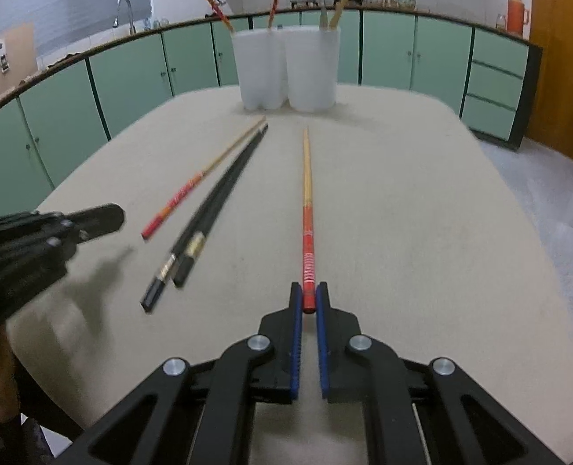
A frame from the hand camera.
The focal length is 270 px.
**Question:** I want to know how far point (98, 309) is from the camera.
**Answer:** 0.5 ft

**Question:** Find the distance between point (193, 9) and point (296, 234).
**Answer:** 8.5 ft

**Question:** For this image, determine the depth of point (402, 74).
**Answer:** 4.7 ft

